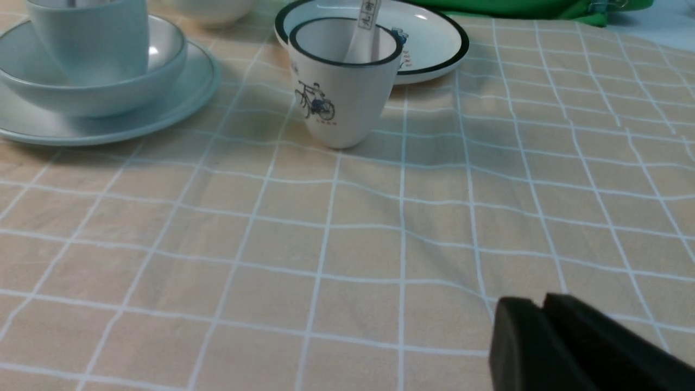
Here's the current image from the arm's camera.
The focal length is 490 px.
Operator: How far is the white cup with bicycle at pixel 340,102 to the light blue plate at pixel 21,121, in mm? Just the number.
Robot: 226
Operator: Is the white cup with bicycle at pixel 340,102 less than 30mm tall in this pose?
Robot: No.
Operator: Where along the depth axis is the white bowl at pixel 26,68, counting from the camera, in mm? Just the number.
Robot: 354
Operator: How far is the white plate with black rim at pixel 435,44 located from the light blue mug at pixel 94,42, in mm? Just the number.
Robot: 316
